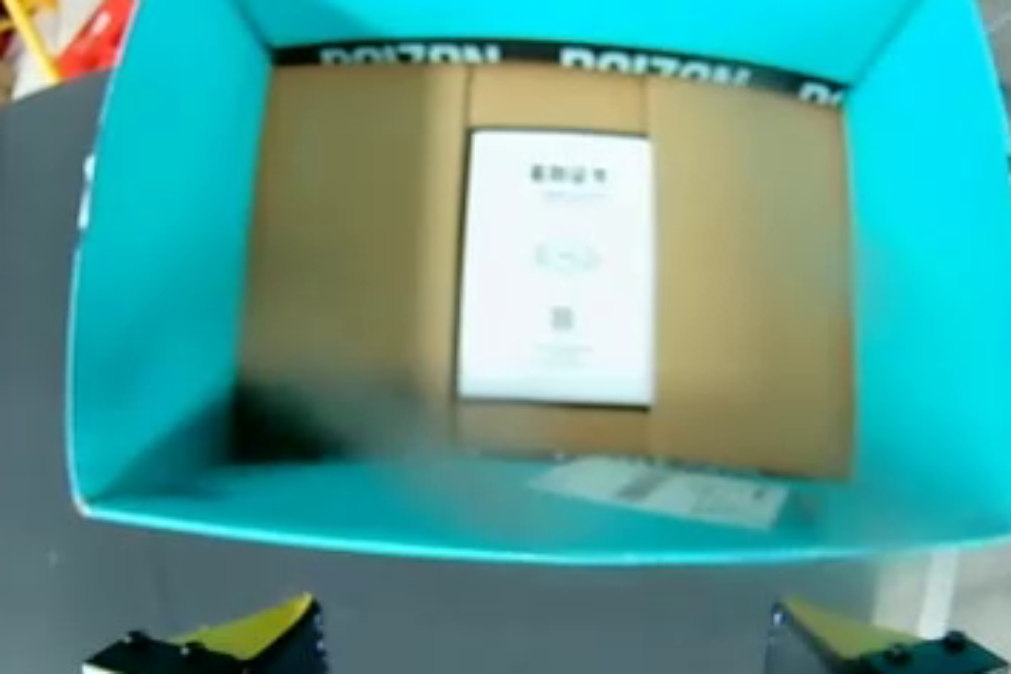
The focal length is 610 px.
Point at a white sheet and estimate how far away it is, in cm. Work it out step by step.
Location: (558, 269)
Edges: (462, 265), (653, 269)
Size in the image = sqrt((653 - 462)^2 + (269 - 265)^2) = 191 px
Real size: about 11.2 cm
Distance = focal length * real size / size in the image = 610 * 11.2 / 191 = 35.8 cm
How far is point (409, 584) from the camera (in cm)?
35.0
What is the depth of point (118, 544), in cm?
34.7
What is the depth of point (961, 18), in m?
0.206
